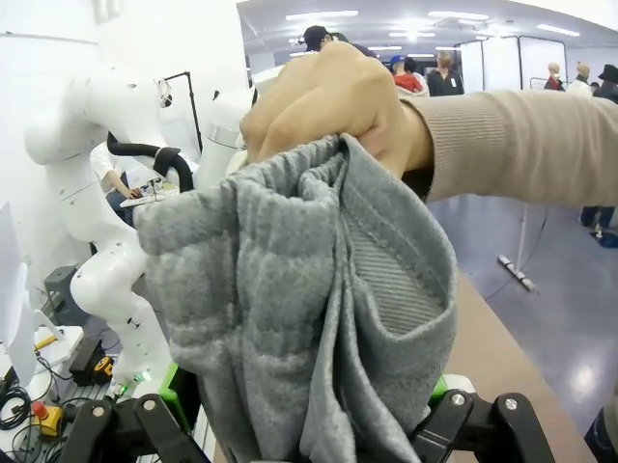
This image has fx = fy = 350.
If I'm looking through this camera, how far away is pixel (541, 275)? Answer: The camera is 2.16 m from pixel (541, 275).
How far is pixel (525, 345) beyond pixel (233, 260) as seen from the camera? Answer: About 1.53 m.
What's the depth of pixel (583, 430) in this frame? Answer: I'd estimate 1.04 m.
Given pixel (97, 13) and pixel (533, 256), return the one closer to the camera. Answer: Pixel (533, 256).
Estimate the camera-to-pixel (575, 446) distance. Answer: It's 0.36 m away.
